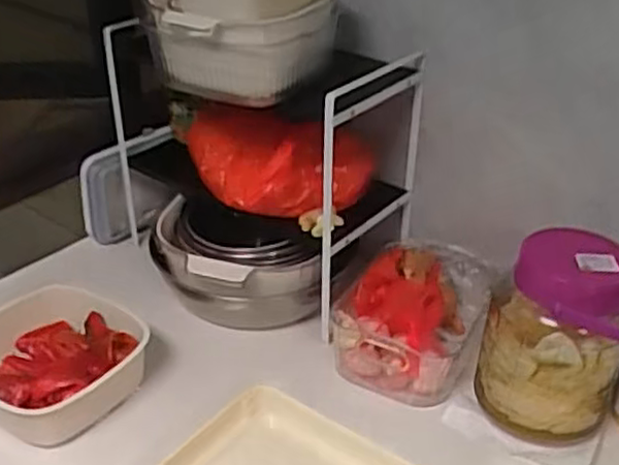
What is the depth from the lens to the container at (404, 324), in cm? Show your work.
Edges: (434, 243), (378, 393)
Actual span across the view ≈ 21.9 cm
Span in the image = √((434 - 378)² + (393 - 243)²) = 160 px
Focal length ≈ 730 px
Distance = focal length · actual span / span in the image = 730 · 21.9 / 160 = 99.9 cm
